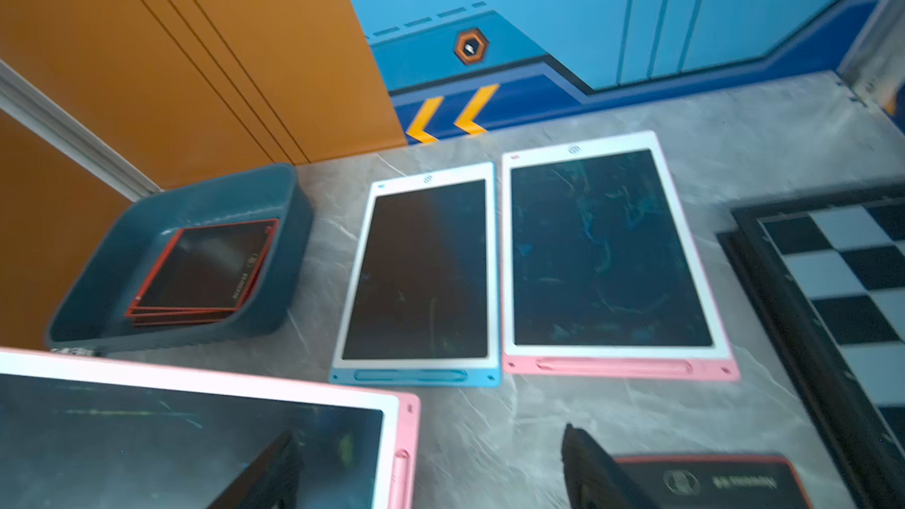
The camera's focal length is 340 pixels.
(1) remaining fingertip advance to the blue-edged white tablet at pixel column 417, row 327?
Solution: I'd say 245 millimetres.
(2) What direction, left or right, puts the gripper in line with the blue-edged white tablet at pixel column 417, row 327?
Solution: Going by the photo, left.
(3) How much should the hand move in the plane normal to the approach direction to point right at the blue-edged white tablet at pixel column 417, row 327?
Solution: Go 19 millimetres left and 151 millimetres down.
